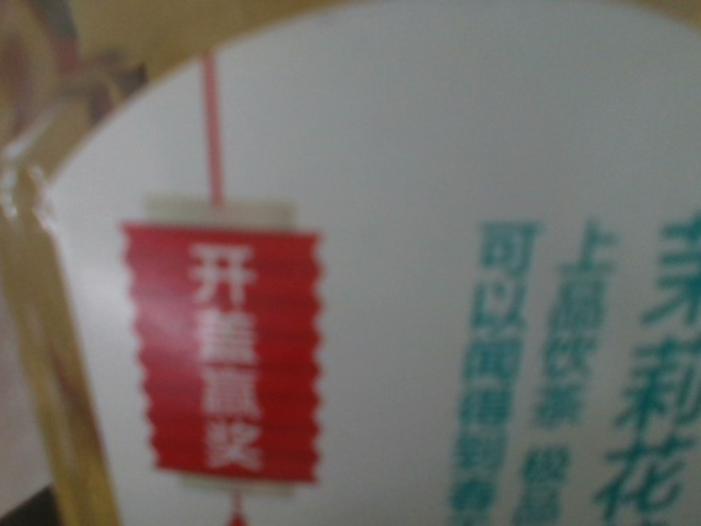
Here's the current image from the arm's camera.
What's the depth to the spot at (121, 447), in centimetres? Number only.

7.8

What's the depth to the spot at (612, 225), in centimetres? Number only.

7.4

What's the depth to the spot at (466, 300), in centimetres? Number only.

7.4

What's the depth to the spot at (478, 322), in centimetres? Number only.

7.4

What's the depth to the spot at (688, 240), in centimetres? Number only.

7.5

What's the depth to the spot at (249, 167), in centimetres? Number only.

7.1

